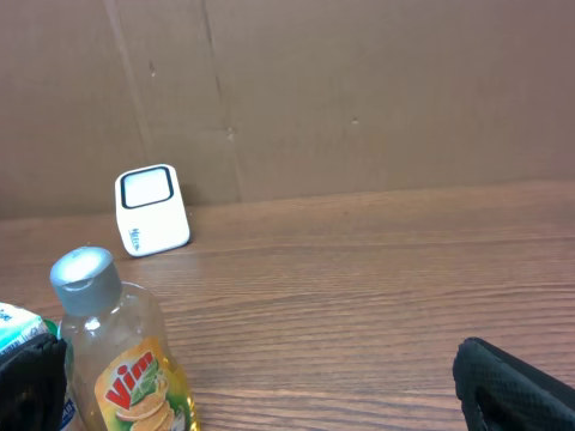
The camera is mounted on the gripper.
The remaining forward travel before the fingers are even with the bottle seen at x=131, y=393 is 3.2 in.
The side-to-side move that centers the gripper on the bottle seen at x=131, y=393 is 3.1 in to the left.
